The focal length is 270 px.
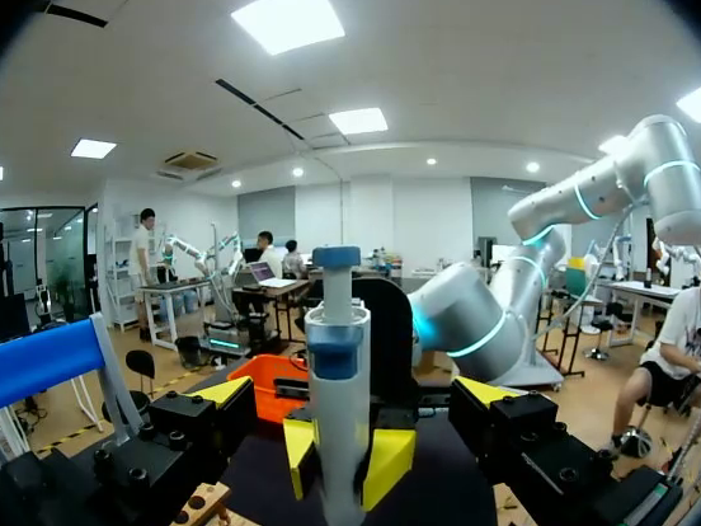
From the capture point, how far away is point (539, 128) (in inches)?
98.04

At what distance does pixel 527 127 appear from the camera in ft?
8.358

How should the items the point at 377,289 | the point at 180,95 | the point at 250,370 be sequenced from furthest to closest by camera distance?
1. the point at 180,95
2. the point at 250,370
3. the point at 377,289

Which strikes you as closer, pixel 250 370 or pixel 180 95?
pixel 250 370

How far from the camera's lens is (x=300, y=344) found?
2956mm

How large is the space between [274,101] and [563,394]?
3.753 m

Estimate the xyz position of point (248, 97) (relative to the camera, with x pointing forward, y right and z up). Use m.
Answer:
(2.150, -0.992, 1.647)

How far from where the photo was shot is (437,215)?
16.546ft

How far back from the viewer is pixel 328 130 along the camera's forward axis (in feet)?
10.541

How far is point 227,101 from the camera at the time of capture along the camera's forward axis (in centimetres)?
214.0

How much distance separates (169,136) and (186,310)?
312.4 cm

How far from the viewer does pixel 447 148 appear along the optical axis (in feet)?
11.306

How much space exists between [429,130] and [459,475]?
143.21 inches

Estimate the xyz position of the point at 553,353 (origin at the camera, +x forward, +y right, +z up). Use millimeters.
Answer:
(2227, 2237, -954)

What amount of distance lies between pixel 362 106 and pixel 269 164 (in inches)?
79.91

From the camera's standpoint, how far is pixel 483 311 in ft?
0.988

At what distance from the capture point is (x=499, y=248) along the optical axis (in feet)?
14.796

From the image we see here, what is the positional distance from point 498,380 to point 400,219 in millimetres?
5058

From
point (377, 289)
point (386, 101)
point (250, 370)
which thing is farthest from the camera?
point (386, 101)

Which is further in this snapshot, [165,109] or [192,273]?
[192,273]

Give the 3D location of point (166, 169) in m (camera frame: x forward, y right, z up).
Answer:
(3.605, -3.090, 1.644)

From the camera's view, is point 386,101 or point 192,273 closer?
point 386,101

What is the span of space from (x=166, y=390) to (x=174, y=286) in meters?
1.420
